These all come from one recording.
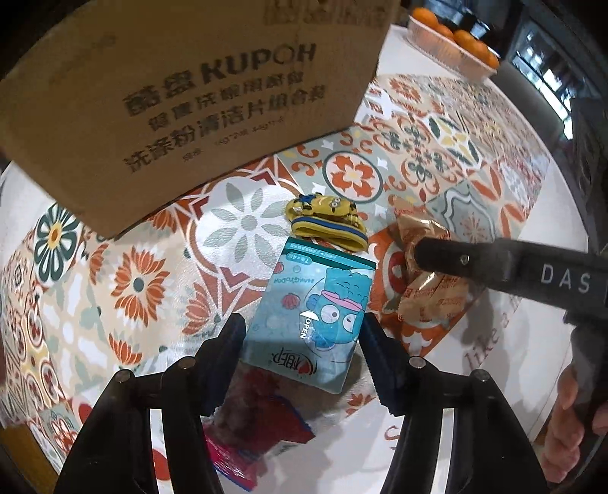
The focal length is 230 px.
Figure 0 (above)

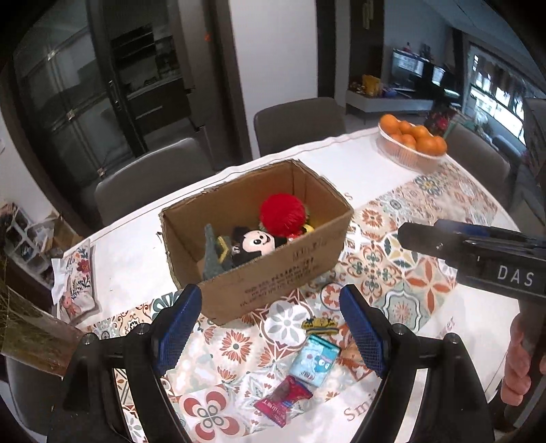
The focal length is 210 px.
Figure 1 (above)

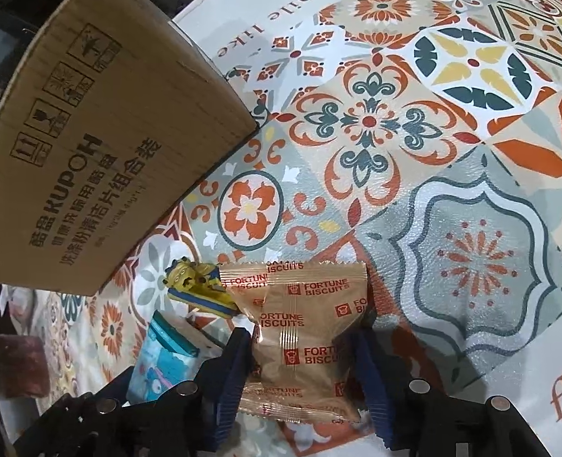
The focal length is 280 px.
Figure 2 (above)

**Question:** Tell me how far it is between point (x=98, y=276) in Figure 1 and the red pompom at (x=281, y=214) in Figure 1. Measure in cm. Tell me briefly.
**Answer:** About 47.1 cm apart.

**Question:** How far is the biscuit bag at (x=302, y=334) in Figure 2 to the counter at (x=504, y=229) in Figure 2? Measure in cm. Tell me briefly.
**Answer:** Best guess: 11.0 cm.

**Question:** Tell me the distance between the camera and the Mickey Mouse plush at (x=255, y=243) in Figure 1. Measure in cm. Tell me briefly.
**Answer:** Estimated at 33.5 cm.

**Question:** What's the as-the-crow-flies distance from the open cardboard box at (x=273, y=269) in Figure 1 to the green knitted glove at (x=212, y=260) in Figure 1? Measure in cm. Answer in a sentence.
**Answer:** I get 10.3 cm.

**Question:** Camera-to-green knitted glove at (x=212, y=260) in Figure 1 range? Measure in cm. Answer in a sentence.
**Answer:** Its depth is about 29.8 cm.

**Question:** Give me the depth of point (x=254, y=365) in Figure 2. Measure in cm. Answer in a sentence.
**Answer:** It's 10.8 cm away.

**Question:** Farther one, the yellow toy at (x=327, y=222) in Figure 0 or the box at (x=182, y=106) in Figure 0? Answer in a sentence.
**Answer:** The yellow toy is the farther one.

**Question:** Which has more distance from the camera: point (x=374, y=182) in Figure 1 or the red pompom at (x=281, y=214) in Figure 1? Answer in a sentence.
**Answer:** Point (x=374, y=182) in Figure 1 is farther.

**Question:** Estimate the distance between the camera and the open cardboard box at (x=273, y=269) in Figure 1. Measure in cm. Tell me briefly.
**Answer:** Looks like 24.7 cm.

